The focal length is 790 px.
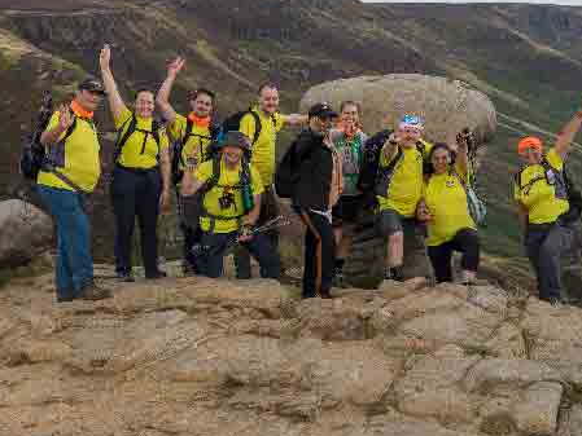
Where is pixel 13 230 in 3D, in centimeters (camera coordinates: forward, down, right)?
(1745, 28, -605)

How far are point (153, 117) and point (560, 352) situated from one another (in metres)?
7.28

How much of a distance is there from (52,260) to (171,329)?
8.17 m

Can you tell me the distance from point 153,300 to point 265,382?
3.10 m

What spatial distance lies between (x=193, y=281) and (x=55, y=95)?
52.8m

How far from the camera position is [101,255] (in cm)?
4807

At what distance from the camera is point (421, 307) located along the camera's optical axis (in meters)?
11.5

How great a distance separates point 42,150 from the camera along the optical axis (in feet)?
38.5

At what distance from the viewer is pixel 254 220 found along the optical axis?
12711 millimetres

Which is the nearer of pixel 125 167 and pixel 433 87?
pixel 125 167

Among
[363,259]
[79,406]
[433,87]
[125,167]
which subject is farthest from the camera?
[433,87]

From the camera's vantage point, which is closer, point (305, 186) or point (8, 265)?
point (305, 186)

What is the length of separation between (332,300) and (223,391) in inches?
121

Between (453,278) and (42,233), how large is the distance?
9314 millimetres

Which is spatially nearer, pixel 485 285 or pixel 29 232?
pixel 485 285

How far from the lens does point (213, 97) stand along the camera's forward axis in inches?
538

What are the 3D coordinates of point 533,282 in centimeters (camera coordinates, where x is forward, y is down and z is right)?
(6990, 581, 2172)

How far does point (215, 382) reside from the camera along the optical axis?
30.8 feet

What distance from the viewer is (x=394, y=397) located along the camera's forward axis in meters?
8.99

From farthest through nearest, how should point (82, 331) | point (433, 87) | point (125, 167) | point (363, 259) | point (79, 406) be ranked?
point (433, 87)
point (363, 259)
point (125, 167)
point (82, 331)
point (79, 406)

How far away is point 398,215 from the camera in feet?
43.3

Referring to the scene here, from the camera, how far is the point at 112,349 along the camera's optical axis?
9974mm

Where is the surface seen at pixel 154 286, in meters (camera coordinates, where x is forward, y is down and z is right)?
(12.57, 1.08, -2.15)
